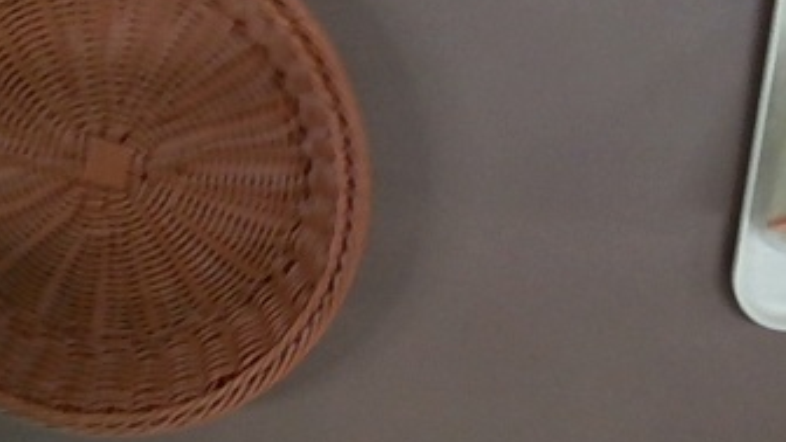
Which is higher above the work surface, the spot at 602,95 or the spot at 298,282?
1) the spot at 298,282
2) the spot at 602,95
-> 1) the spot at 298,282
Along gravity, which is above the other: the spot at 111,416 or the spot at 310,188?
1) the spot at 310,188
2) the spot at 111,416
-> 2) the spot at 111,416
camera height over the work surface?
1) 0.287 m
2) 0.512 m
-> 2) 0.512 m
